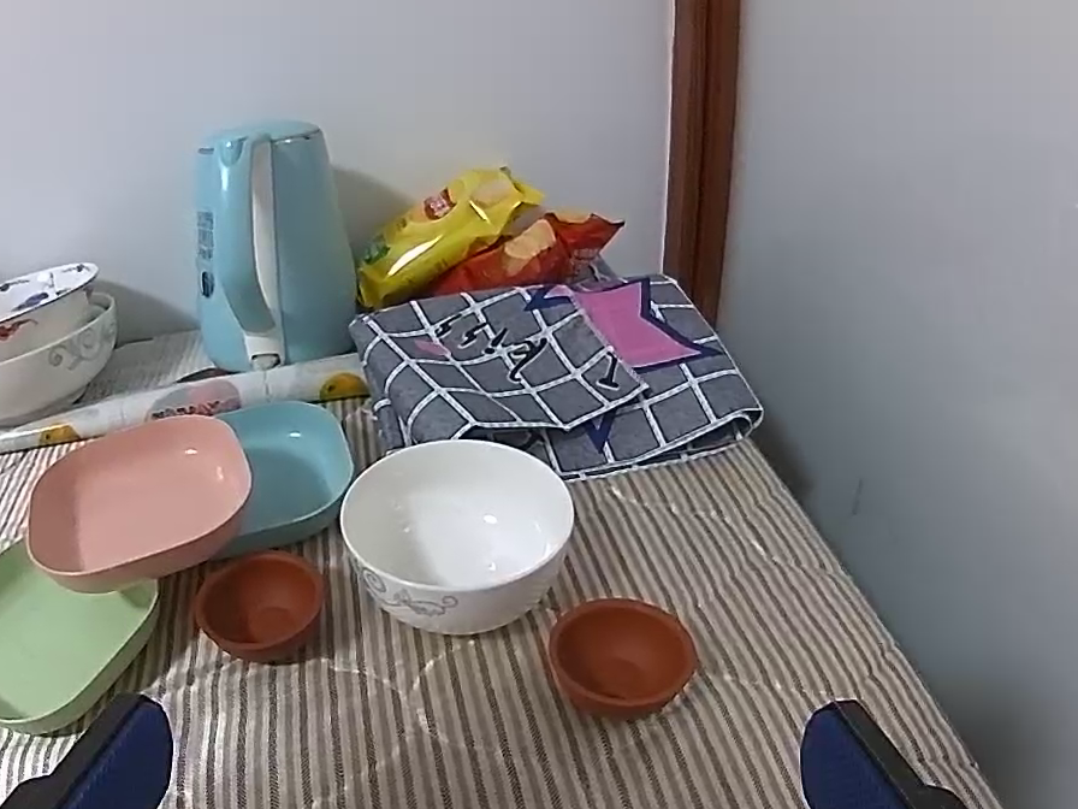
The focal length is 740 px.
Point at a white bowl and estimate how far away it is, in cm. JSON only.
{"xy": [456, 535], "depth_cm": 43.1}
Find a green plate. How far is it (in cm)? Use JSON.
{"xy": [28, 649], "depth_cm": 37.5}
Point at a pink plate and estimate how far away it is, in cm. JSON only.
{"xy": [142, 502], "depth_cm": 43.7}
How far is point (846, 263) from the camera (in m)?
0.545
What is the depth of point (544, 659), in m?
0.381
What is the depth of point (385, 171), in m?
0.681
